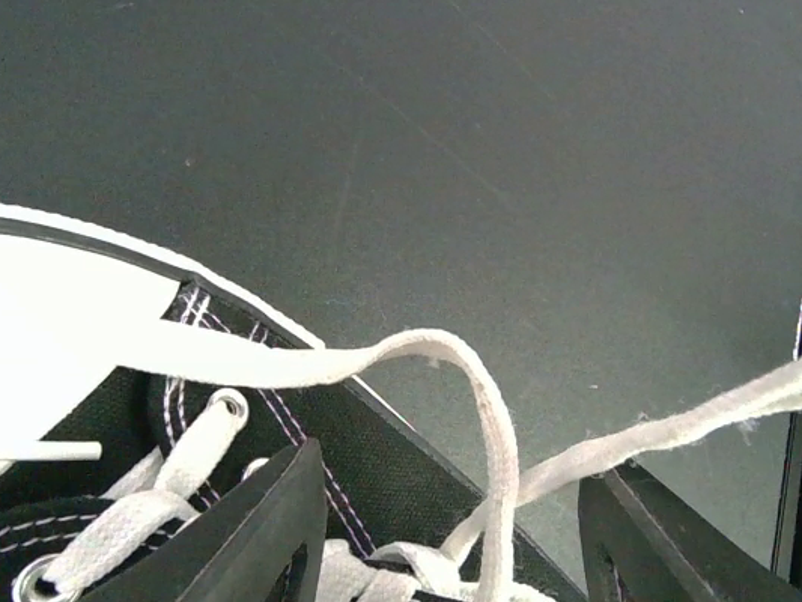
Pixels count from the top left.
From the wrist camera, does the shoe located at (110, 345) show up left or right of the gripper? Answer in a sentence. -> The lateral correction needed for the shoe located at (110, 345) is to the left.
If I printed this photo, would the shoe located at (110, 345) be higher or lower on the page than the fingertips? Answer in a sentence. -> In the photo, the shoe located at (110, 345) appears higher than the fingertips.
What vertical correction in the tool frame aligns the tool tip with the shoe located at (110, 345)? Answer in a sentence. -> Looking through the wrist camera, the vertical separation between the gripper's forward line and the shoe located at (110, 345) is 0.011 metres up.
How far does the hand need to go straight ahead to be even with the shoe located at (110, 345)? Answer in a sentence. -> Depth-wise, along the approach, the shoe located at (110, 345) lies in front of the fingers by 0.023 metres.
